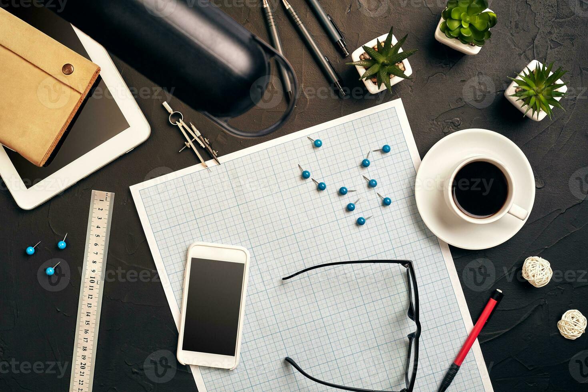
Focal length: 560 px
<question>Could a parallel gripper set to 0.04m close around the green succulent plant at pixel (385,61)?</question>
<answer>No</answer>
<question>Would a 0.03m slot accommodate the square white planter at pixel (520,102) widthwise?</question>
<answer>No</answer>
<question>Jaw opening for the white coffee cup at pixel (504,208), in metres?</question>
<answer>0.070</answer>
